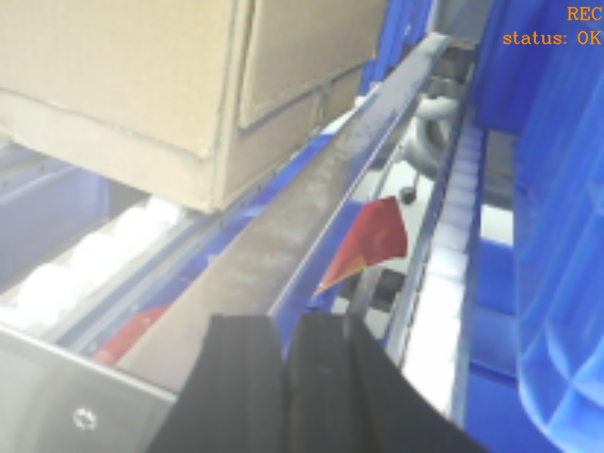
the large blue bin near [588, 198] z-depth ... 25.7 cm.
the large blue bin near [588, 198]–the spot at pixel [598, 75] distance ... 9.3 cm.
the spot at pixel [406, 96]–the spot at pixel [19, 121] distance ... 37.9 cm.
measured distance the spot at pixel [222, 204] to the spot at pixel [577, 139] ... 20.0 cm.
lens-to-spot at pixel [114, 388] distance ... 19.1 cm.
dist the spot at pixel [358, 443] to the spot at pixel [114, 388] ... 13.3 cm.
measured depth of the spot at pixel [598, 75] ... 31.1 cm.
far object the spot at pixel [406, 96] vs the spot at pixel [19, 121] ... The spot at pixel [406, 96].
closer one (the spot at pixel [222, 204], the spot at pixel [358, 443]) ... The spot at pixel [358, 443].
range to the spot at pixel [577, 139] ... 31.5 cm.
